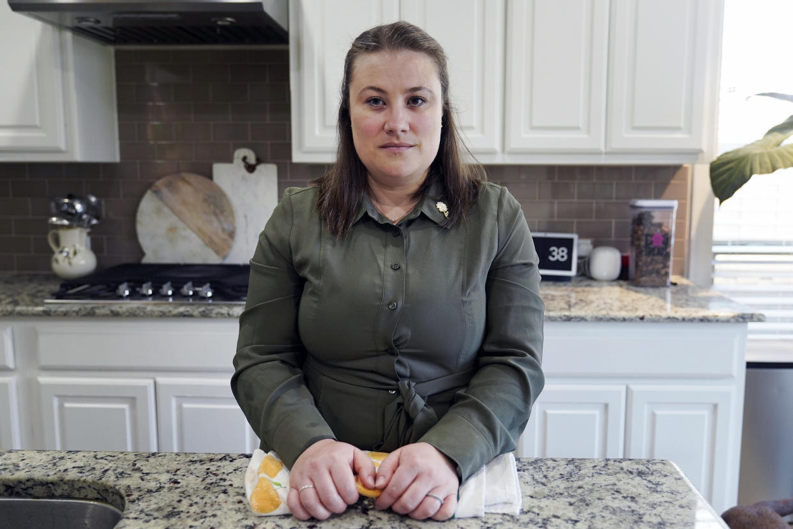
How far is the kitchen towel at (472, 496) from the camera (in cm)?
88.0
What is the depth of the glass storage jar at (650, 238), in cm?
247.9
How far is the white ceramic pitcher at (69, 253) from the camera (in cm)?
262.1
